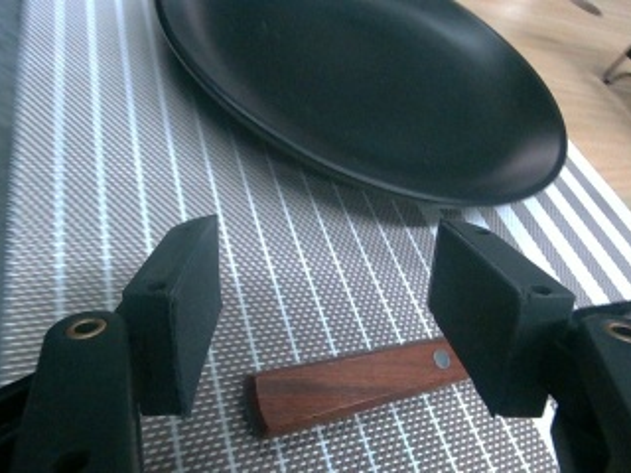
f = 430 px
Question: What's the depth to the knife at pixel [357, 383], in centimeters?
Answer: Looks like 12.0 cm.

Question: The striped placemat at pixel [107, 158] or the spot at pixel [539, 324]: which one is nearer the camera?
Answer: That would be the spot at pixel [539, 324].

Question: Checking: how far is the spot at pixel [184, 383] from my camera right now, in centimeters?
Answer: 7.2 cm.

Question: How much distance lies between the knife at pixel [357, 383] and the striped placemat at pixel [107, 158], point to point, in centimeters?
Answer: About 11.2 cm apart.

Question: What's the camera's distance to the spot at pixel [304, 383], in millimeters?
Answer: I'd estimate 114 mm.

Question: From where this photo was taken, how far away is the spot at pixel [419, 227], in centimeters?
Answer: Maybe 18.4 cm.

